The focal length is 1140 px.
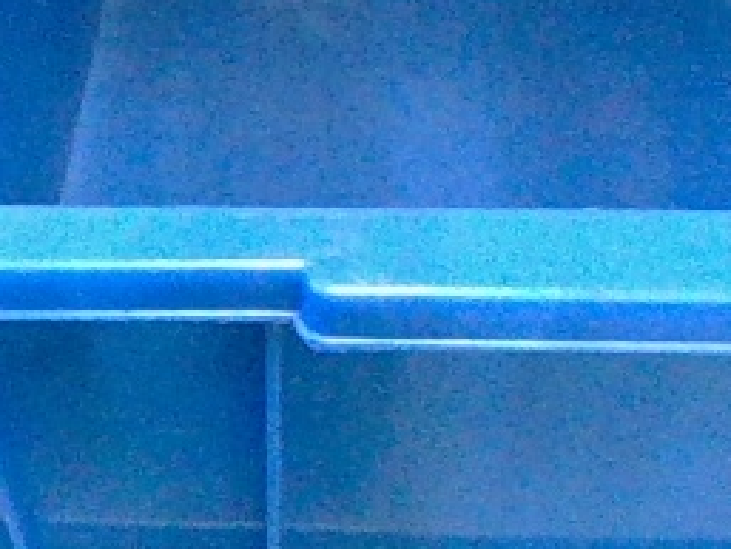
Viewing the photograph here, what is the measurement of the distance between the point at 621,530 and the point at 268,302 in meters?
0.14

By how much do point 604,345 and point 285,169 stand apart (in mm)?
281

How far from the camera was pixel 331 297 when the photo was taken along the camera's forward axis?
194 mm

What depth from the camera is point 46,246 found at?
0.646 feet

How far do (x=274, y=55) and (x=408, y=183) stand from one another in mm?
101

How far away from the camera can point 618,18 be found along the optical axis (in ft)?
1.80

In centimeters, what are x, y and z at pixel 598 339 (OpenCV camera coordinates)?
(3.9, 1.1, 20.2)

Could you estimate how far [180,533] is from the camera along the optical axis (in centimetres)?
30.4

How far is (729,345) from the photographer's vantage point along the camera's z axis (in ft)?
0.67

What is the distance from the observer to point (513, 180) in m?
0.47

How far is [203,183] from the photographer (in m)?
0.46

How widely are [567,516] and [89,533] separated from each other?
122 millimetres

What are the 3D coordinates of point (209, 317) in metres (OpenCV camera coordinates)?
(-0.028, 0.007, 0.205)

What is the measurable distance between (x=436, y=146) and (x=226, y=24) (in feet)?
0.41

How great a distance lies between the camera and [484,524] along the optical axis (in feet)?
0.98

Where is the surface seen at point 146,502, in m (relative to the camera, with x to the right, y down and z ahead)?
(-0.055, 0.057, 0.290)

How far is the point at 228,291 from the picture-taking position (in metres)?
0.20

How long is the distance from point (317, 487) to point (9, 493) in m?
0.07
